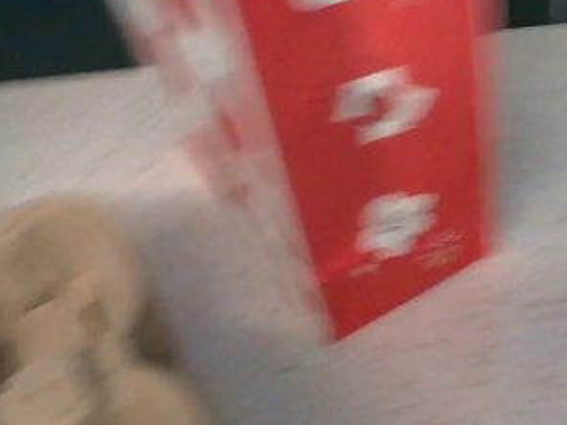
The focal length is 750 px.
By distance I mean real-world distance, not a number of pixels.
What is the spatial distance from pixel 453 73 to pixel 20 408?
227mm

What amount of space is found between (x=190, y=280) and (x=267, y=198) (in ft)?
0.425

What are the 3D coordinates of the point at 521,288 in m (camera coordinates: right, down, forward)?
(0.126, 0.041, 0.404)

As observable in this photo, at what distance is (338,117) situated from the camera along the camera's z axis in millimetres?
311

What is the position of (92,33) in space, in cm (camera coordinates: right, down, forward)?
(-15.3, -14.3, 60.2)

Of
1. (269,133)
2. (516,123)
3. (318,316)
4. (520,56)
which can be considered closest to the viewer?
(269,133)

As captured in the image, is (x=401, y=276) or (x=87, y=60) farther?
(x=87, y=60)

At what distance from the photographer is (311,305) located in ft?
1.284

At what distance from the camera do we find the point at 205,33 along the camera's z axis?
286 millimetres

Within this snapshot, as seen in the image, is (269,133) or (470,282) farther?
(470,282)

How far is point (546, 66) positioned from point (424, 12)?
25.3cm

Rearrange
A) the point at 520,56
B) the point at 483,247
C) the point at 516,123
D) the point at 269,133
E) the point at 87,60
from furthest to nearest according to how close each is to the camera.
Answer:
the point at 87,60 → the point at 520,56 → the point at 516,123 → the point at 483,247 → the point at 269,133

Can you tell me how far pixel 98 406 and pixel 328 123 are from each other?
0.147m

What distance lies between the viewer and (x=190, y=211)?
494mm

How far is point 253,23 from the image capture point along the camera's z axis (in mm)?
266

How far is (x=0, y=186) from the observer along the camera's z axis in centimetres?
55.2

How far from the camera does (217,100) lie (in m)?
0.332

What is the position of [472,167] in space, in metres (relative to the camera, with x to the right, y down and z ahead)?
(0.090, -0.021, 0.370)

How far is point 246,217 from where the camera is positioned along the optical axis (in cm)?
44.2

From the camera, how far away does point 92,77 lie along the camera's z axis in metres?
0.626

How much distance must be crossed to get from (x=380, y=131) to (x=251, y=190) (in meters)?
0.075

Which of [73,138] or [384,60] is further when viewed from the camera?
[73,138]

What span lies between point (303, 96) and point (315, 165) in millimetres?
35
